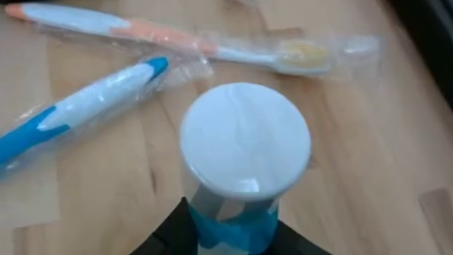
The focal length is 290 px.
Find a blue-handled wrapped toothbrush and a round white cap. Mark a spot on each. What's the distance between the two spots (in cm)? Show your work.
Blue-handled wrapped toothbrush: pixel (37, 136), depth ≈ 13.1 cm
Round white cap: pixel (244, 141), depth ≈ 5.5 cm
Difference in the image plane ≈ 8.0 cm
Depth difference = 13.1 − 5.5 = 7.6 cm
Distance = √(difference in the image plane² + depth difference²) = √(8.0² + 7.6²) = 11.0 cm
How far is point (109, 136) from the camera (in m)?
0.148
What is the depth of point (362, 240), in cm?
14.1
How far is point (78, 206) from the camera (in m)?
0.136
